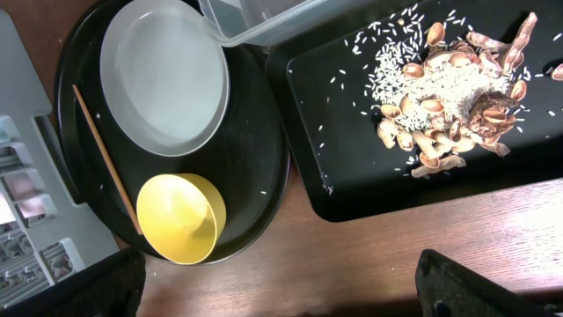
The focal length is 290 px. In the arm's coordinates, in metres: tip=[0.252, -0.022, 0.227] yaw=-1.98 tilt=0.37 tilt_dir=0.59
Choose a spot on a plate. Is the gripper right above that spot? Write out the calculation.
Plate: at (163, 64)
Where the gripper would land: (346, 143)
Offset right in the image ≈ -0.229 m
Offset up in the image ≈ 0.086 m
Image right, in the arm's axes = (cos(yaw), sin(yaw)) = (cos(-1.98), sin(-1.98)) = (-0.398, -0.917)
Image up, in the arm's axes = (-sin(yaw), cos(yaw)) = (0.917, -0.398)
Move = offset right × image right + offset up × image up = -0.229 × (-0.398, -0.917) + 0.086 × (0.917, -0.398) = (0.170, 0.176) m
Target = tip + move = (0.252, -0.022) + (0.170, 0.176) = (0.422, 0.154) m
Length of the move = √(0.170² + 0.176²) = 0.245 m
Lined up (within 0.02 m)? 0.245 ≥ 0.02, so no
